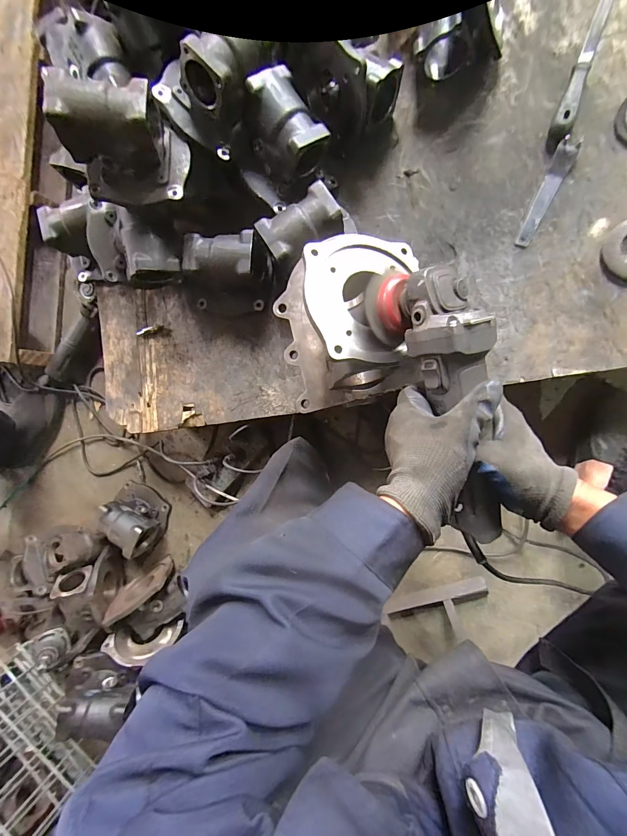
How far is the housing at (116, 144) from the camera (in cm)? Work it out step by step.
Endpoints: (53, 66), (139, 205)
Physical size ≈ 23.0 cm
Size in the image = √((139 − 53)² + (205 − 66)²) = 163 px
Focal length ≈ 350 px
Distance from the camera = focal length × physical size / size in the image = 350 × 23.0 / 163 = 49.4 cm
